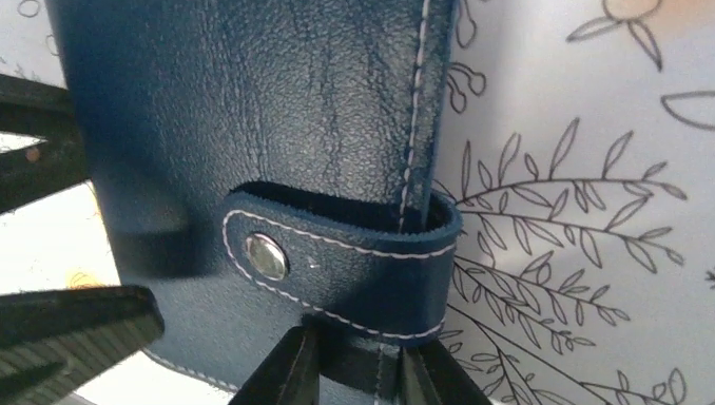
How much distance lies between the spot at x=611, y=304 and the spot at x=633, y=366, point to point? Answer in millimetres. 12 millimetres.
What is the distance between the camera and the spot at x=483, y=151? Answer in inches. 2.8 inches.
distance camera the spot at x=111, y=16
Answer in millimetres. 76 millimetres.
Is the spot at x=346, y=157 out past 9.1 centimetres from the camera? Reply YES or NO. NO.
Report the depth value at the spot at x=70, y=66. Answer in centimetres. 8.7 centimetres.
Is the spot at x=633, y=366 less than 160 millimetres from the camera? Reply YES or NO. YES.
